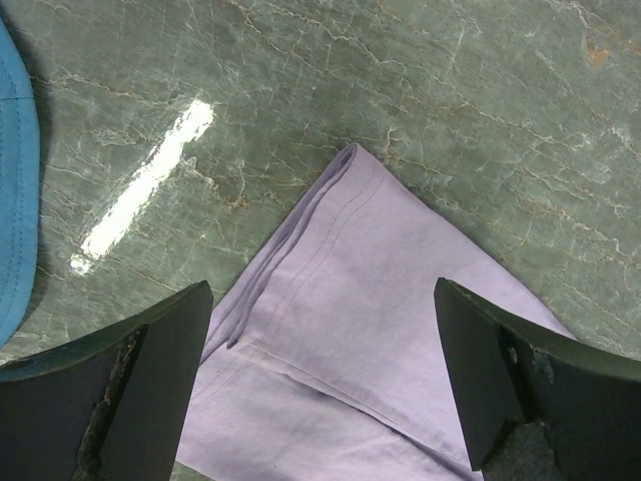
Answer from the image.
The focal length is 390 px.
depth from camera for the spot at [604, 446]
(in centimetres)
6.1 centimetres.
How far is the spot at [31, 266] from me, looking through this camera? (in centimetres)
Maybe 20.0 centimetres.
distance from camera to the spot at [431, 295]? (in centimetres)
Depth: 26.1 centimetres.
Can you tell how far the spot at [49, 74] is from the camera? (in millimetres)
186 millimetres from the camera.
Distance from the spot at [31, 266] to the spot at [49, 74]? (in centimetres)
~9.5 centimetres
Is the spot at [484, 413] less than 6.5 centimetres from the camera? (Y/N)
N.
